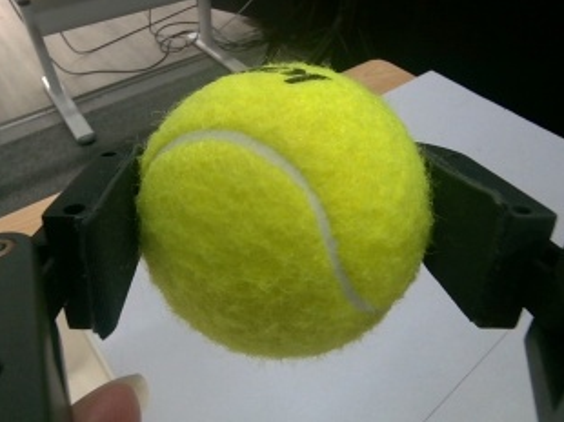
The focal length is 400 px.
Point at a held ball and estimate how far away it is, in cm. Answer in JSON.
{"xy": [284, 208], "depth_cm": 7.7}
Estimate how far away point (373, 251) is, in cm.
8.1
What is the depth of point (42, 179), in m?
1.417
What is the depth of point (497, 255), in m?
0.079
